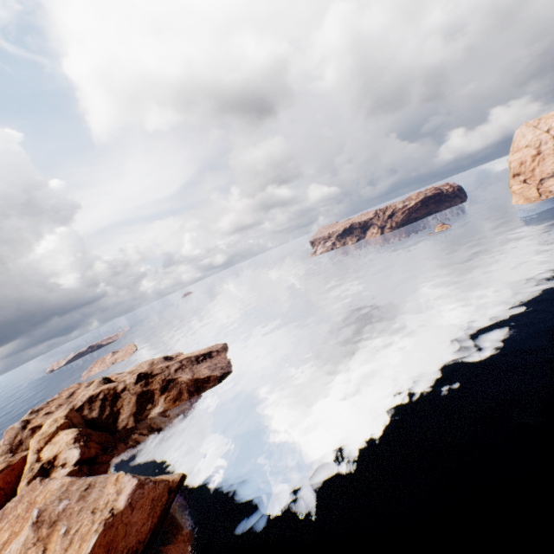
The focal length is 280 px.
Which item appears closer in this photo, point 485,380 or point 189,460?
point 485,380

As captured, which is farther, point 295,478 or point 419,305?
point 419,305

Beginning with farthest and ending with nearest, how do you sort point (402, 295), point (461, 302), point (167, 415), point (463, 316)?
point (402, 295) > point (167, 415) > point (461, 302) > point (463, 316)

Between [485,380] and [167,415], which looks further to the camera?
[167,415]

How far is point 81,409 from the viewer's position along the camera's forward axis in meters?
65.3

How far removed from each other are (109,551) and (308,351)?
44.3 meters

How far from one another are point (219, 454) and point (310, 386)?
18345 mm

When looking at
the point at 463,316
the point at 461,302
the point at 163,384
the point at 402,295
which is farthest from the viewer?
the point at 402,295

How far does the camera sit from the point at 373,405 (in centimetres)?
3962

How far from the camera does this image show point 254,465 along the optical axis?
38.2 meters

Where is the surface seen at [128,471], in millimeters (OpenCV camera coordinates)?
(-25993, 34026, 48500)

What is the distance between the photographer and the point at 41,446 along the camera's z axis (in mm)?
53375

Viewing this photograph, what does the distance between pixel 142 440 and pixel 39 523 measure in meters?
23.7

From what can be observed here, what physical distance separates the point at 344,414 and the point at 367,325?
90.2ft

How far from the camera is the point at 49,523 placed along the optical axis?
33.1m

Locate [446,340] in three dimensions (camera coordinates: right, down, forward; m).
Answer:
(28.62, 10.76, 46.84)

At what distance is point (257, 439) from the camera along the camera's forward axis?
1686 inches

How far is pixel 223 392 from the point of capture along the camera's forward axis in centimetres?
6147

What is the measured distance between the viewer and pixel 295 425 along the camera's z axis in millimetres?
42344

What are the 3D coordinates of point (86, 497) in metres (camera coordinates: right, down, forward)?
(-24.03, 27.74, 34.88)

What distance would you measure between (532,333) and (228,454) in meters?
48.5

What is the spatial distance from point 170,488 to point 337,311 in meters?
56.3

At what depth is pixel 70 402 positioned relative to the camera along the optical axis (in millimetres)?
67312
